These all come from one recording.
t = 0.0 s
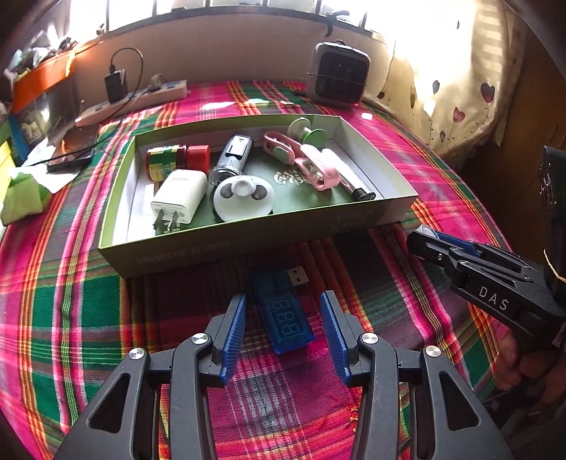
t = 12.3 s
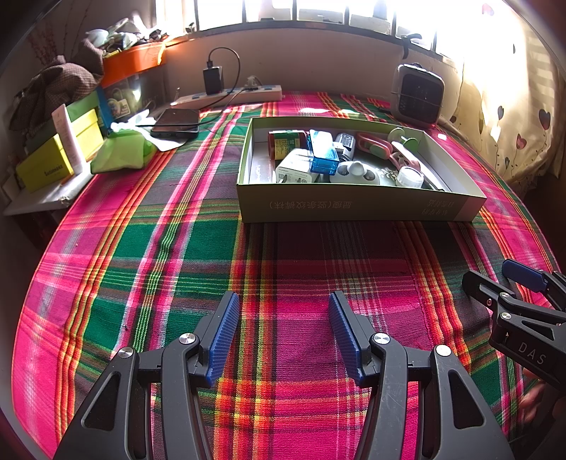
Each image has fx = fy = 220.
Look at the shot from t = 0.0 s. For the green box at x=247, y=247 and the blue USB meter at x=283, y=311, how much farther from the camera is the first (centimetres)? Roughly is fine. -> approximately 2 cm
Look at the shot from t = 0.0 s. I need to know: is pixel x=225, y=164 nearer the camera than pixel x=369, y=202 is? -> no
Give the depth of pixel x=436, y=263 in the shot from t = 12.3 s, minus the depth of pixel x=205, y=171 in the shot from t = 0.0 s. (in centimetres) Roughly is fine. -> -3 cm
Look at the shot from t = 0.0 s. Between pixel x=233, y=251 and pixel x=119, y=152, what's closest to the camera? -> pixel x=233, y=251
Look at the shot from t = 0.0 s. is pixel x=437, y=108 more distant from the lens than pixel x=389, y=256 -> yes
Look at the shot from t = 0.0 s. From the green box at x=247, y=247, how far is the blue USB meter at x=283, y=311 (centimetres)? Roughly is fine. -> approximately 5 cm
